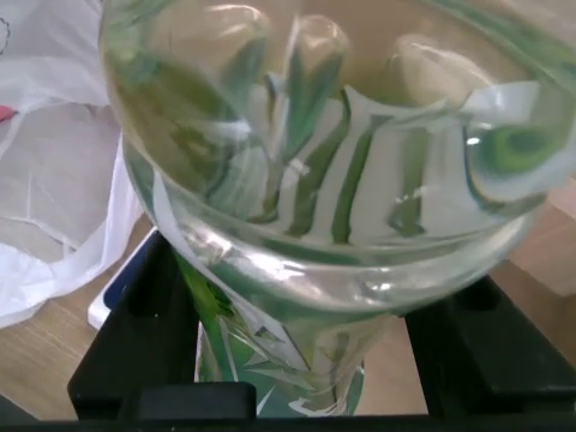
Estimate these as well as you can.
Q1. Less than 900 mm from the camera: is that where the surface at (89, 101) is?
A. Yes
B. No
A1. A

Q2. How far away does the surface at (55, 48) sit from the point where this was shot?
A. 948 mm
B. 1461 mm
C. 616 mm
D. 400 mm
A2. D

Q3. What is the direct line distance between the surface at (46, 78) and the surface at (1, 366)?
A. 168 mm
B. 50 mm
C. 92 mm
D. 308 mm
A3. D

Q4. Distance of the surface at (15, 40) from the lens?
A. 179 mm
B. 380 mm
A4. B

Q5. Which is farther from the spot the photo was taken from, the surface at (1, 366) or the surface at (46, 78)?
A. the surface at (1, 366)
B. the surface at (46, 78)
A5. B

Q6. distance camera the surface at (389, 371)
A. 168 mm
B. 282 mm
C. 100 mm
D. 475 mm
A6. D

Q7. At what distance from the camera does the surface at (0, 388) appear?
A. 229 mm
B. 498 mm
C. 338 mm
D. 734 mm
A7. C

